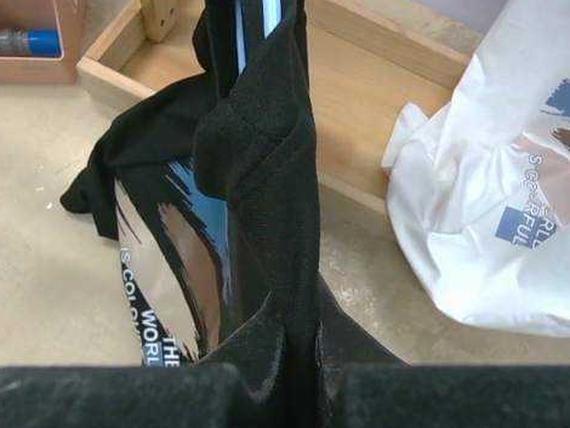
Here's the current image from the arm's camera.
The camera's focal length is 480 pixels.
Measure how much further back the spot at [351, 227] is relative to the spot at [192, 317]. 3.9 inches
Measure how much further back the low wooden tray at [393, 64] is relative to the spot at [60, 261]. 4.7 inches
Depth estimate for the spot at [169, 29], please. 22.7 inches
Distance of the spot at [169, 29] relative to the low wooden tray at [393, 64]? 10.9 inches
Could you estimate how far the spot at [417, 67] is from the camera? 23.0 inches
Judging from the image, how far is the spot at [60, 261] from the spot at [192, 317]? 6.2 inches
